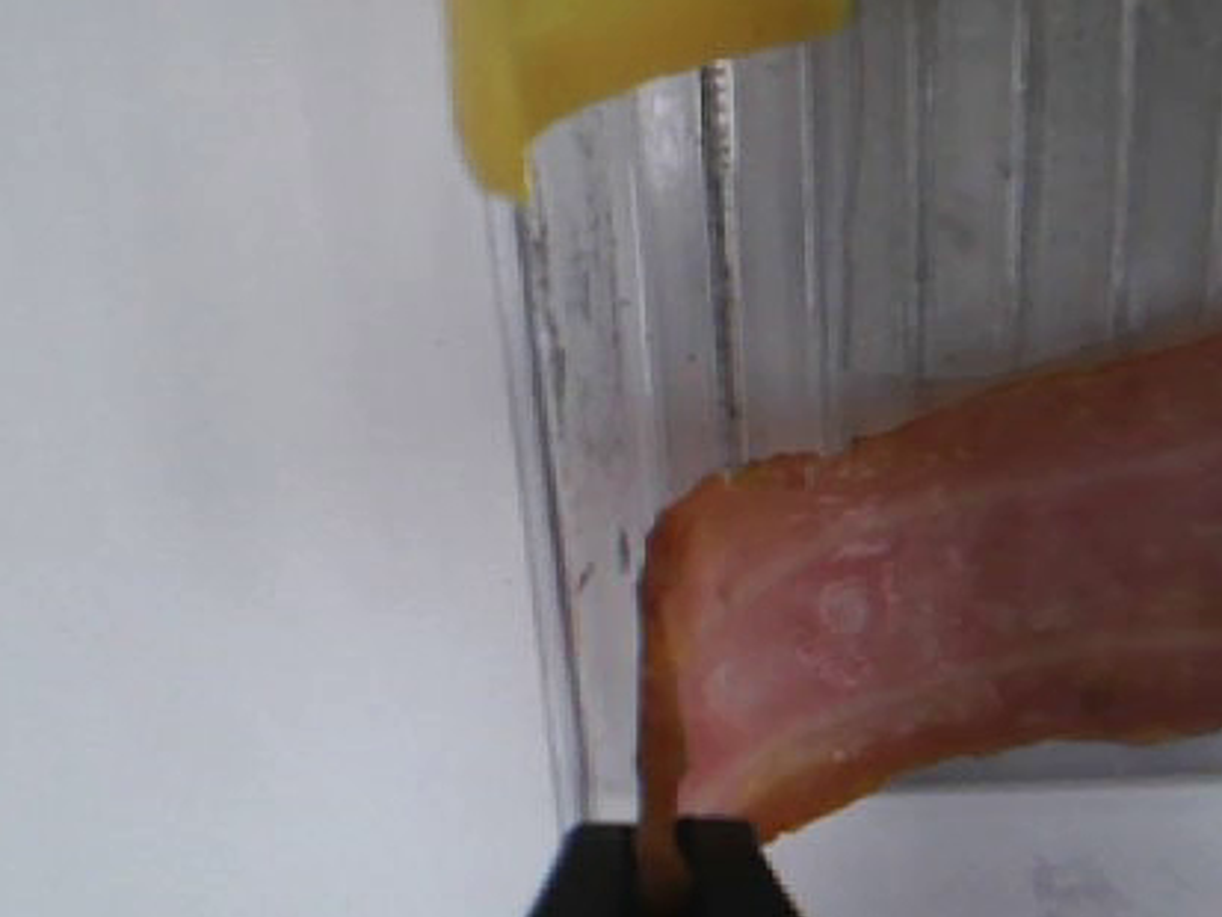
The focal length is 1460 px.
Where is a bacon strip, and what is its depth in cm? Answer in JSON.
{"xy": [1105, 551], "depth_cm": 16.6}
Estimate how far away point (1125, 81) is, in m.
0.15
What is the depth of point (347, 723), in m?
0.19
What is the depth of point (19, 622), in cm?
18.7
